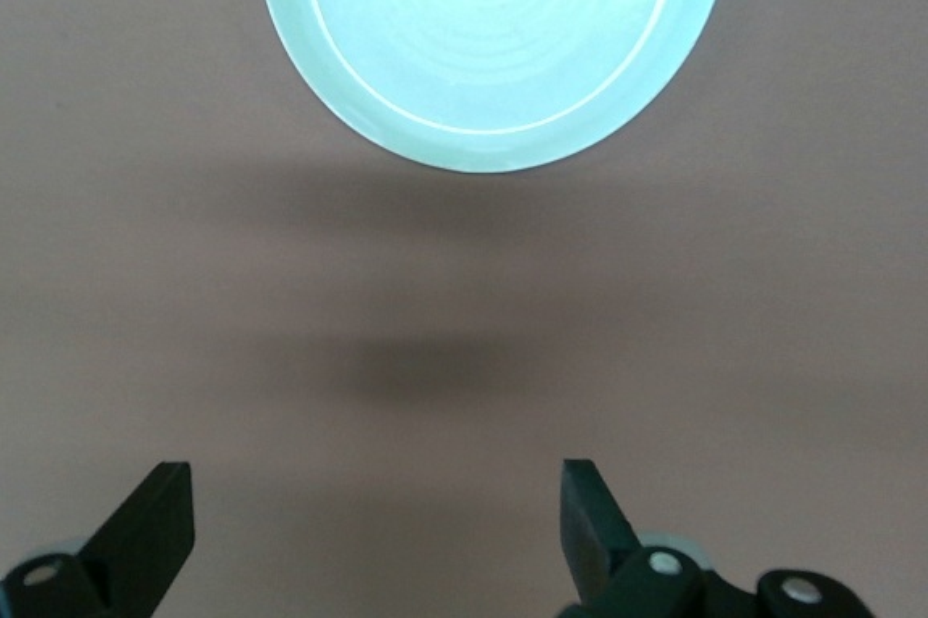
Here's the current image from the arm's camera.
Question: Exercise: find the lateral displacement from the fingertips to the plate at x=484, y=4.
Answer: 3.9 cm right

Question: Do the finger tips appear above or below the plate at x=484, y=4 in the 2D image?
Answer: below

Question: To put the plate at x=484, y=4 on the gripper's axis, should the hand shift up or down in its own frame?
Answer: up

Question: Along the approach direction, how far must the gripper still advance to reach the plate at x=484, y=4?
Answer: around 11.5 cm

